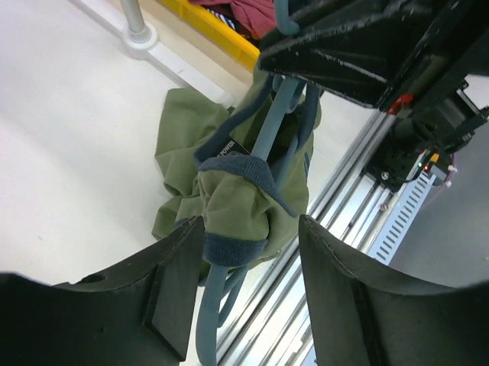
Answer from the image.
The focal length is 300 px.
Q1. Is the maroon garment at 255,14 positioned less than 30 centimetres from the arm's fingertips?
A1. No.

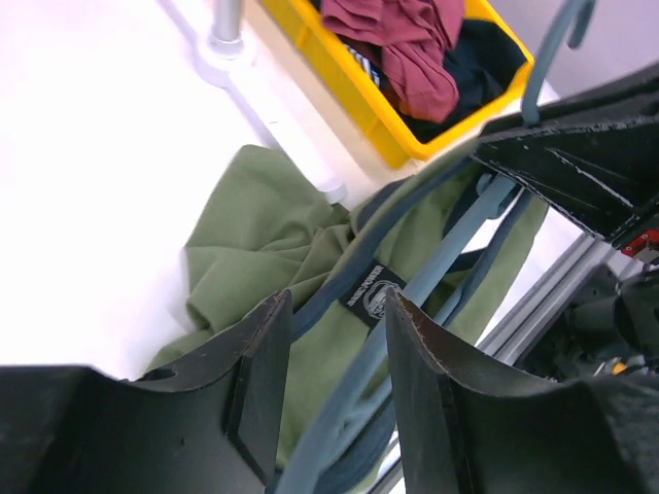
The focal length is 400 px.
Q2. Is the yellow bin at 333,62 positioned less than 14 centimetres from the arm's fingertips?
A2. No.

